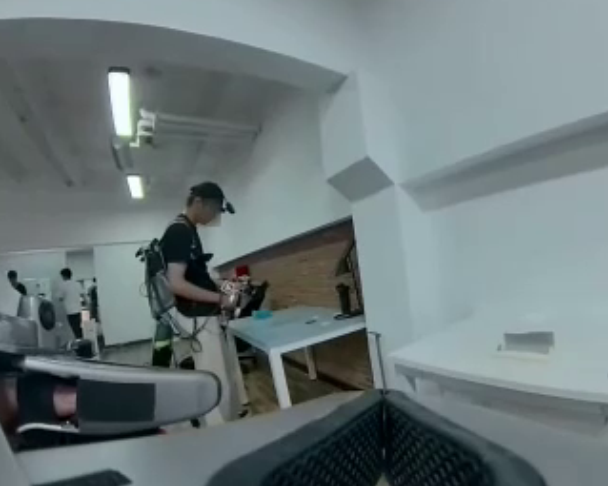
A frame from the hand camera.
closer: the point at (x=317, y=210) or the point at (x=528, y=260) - The point at (x=528, y=260)
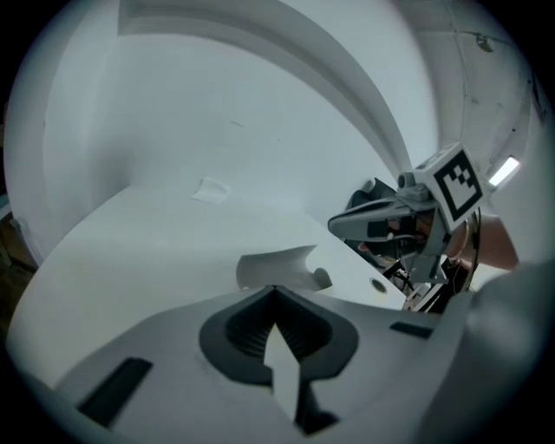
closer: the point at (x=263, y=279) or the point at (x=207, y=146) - The point at (x=263, y=279)
